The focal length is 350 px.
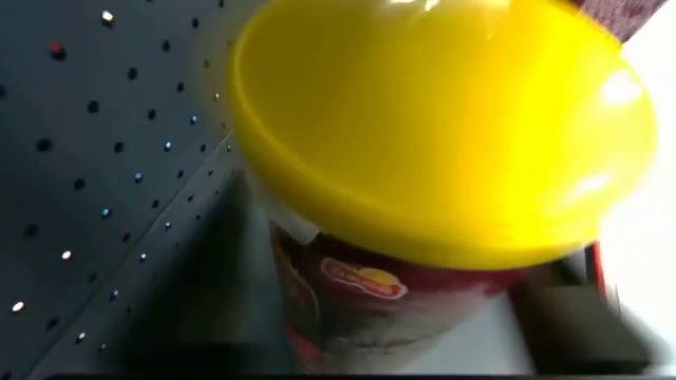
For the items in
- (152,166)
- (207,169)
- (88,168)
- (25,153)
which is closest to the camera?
(25,153)

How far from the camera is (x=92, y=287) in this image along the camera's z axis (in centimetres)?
18.9

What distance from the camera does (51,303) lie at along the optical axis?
0.550ft

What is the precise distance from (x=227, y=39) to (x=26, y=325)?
19.0 cm

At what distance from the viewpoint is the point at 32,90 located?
0.129 metres

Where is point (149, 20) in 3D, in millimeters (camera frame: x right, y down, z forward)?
(-89, -86, 167)

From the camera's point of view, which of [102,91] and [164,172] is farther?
[164,172]

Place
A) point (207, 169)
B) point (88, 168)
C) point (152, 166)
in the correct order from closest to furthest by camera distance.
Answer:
point (88, 168), point (152, 166), point (207, 169)

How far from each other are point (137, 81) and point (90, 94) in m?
0.026

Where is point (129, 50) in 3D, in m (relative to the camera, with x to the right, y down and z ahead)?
(-0.095, -0.069, 0.162)

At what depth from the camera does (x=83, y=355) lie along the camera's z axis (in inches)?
7.73

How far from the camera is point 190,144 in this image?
226 millimetres

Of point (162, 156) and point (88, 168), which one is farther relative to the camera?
point (162, 156)

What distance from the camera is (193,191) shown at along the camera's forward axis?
0.244 meters

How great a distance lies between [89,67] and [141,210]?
8.6cm

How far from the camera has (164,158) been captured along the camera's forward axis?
0.679 feet

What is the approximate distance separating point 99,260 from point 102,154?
6.1 cm

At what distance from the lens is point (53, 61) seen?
0.133 m

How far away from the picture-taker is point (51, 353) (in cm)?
17.6

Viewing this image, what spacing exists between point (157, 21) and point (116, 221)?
0.351ft

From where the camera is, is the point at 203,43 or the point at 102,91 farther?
the point at 203,43

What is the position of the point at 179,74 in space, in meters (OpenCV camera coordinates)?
(-0.088, -0.070, 0.197)

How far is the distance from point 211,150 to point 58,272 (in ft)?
0.386
